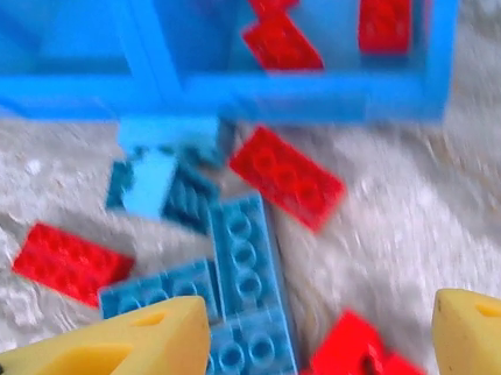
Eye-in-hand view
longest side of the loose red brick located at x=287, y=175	2.6 in
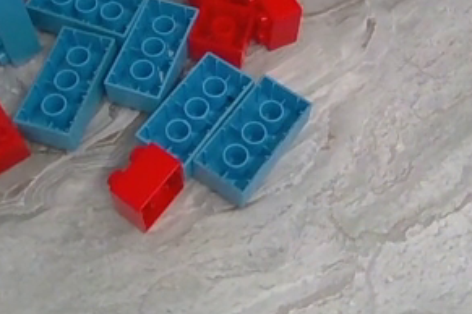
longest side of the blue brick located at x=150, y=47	2.7 in
